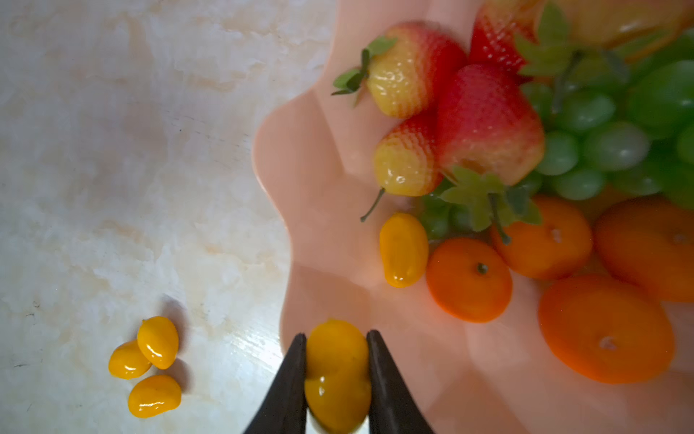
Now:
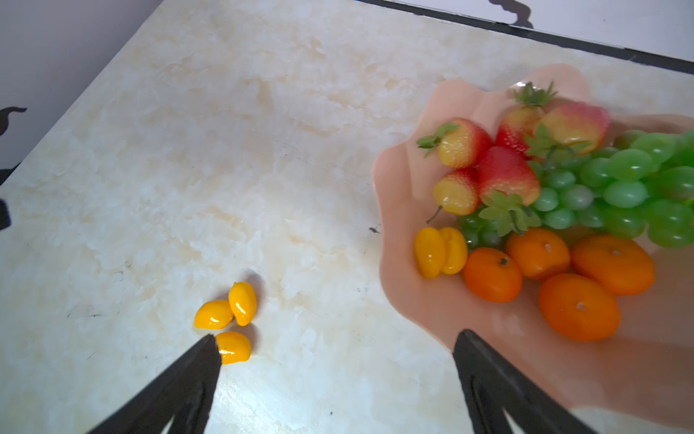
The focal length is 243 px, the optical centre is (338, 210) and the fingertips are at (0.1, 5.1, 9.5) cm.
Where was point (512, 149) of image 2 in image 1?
[497, 66]
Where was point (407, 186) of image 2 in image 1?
[335, 157]
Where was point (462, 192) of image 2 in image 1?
[412, 162]
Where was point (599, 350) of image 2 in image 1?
[641, 391]
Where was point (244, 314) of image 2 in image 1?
[161, 357]
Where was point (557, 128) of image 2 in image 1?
[586, 10]
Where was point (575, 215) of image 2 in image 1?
[611, 177]
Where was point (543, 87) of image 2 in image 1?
out of view
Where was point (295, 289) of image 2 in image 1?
[221, 314]
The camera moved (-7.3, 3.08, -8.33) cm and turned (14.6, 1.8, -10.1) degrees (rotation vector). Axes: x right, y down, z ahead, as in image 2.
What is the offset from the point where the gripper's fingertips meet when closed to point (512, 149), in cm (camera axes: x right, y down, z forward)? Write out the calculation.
In image 1: (497, 66)
Lens distortion: small
Without the rotation = (497, 66) rotated by (-14.6, -1.8, 10.1) degrees = (488, 167)
Parallax in x = 488 − 512 = -24 px
Pixels from centre = 488 − 338 = 150 px
Depth = (focal length × move right − pixels from centre × move ahead) ÷ parallax = (243 × (-7.3) − 150 × (-8.33)) ÷ (-24) = (-1773.9 − (-1249.5)) ÷ (-24) = -524.4 ÷ (-24) = 21.8 cm
Right of the camera ≈ 15.6 cm
Down from the camera ≈ -5.1 cm
From the fingertips = (right, down, depth) − fingertips = (15.6, -5.1, 21.8) − (0.1, 5.1, 9.5) = (15.5, -10.2, 12.3) cm
Between the fingers? no
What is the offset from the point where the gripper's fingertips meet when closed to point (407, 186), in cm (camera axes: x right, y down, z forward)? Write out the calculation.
In image 1: (335, 157)
Lens distortion: small
Without the rotation = (335, 157) rotated by (-14.6, -1.8, 10.1) degrees = (331, 219)
Parallax in x = 331 − 407 = -76 px
Pixels from centre = 331 − 338 = -7 px
Depth = (focal length × move right − pixels from centre × move ahead) ÷ parallax = (243 × (-7.3) − (-7) × (-8.33)) ÷ (-76) = (-1773.9 − 58.31) ÷ (-76) = -1832.21 ÷ (-76) = 24.1 cm
Right of the camera ≈ 6.8 cm
Down from the camera ≈ -2.2 cm
From the fingertips = (right, down, depth) − fingertips = (6.8, -2.2, 24.1) − (0.1, 5.1, 9.5) = (6.7, -7.3, 14.6) cm
Between the fingers? no
